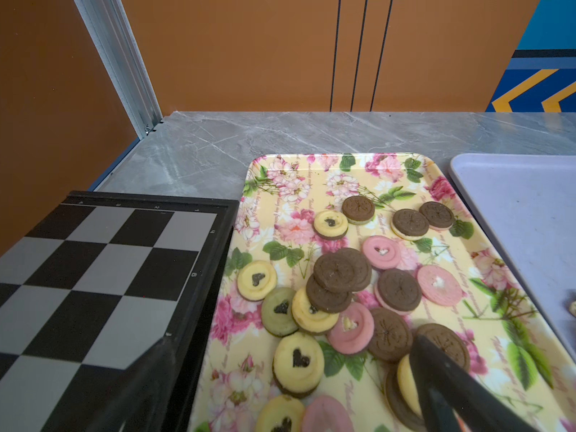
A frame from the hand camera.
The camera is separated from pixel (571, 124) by 357 mm.
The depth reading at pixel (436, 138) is 343 mm.
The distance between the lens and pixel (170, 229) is 189 mm.
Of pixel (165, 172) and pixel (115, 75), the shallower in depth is pixel (165, 172).
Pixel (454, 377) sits 68 mm from the camera.
